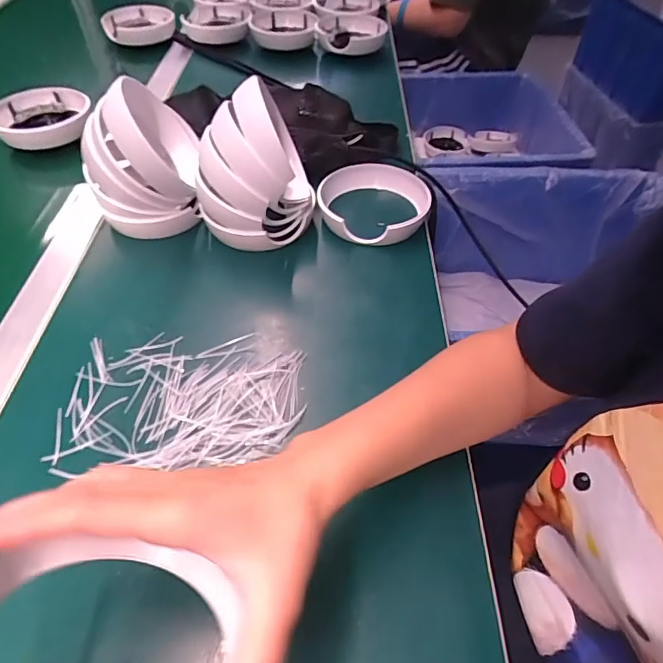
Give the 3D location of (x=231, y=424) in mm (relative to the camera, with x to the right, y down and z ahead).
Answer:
(-73, 68, 353)

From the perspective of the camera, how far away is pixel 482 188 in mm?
920

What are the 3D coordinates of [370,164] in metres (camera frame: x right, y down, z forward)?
(0.045, -0.191, 0.553)

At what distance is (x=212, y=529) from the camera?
0.650 ft

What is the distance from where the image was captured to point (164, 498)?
0.201 metres

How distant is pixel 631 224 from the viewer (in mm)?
974

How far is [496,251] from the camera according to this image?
1015mm

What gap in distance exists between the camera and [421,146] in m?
1.359

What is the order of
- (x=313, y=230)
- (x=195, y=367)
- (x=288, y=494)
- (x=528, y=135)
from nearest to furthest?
(x=288, y=494), (x=195, y=367), (x=313, y=230), (x=528, y=135)

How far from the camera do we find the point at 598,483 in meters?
0.269

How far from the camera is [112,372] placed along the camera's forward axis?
1.275ft

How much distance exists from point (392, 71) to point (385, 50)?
0.042m

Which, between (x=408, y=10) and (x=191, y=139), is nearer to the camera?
(x=191, y=139)

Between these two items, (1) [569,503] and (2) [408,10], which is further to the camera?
(2) [408,10]

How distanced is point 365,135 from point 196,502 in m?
0.509

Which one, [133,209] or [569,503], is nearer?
[569,503]

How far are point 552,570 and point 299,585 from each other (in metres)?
0.237

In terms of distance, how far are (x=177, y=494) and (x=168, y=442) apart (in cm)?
14.9

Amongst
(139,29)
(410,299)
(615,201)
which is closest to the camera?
(410,299)

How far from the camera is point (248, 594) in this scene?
192 mm

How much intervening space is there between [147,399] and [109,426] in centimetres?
3.2

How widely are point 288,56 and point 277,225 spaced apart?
1.706ft

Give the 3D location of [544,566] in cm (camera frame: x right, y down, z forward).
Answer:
(15.8, 17.4, 35.6)
